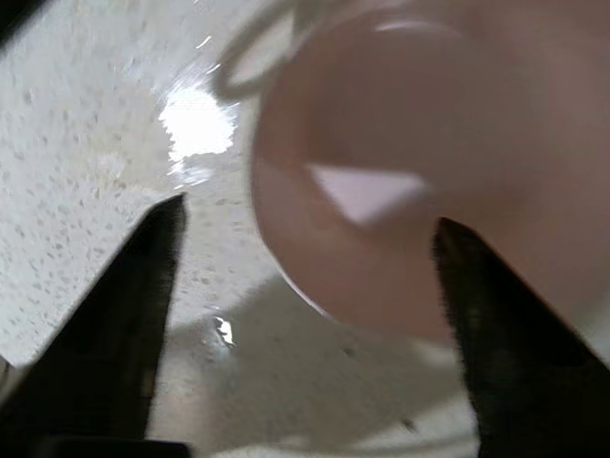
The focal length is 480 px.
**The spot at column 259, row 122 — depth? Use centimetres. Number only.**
19

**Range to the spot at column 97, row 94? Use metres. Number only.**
0.19

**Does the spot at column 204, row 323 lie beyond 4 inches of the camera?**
Yes.

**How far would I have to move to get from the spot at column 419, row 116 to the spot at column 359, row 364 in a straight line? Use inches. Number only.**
5

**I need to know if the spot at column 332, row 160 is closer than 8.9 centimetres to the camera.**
No.

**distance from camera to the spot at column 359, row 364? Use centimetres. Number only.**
25

